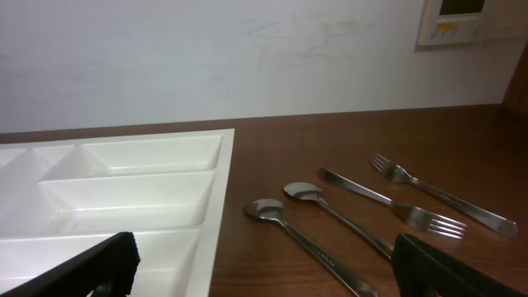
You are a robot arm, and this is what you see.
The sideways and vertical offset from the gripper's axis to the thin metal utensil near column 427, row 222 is 196 mm right and 141 mm down.
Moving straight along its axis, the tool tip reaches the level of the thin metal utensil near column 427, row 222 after 180 mm.
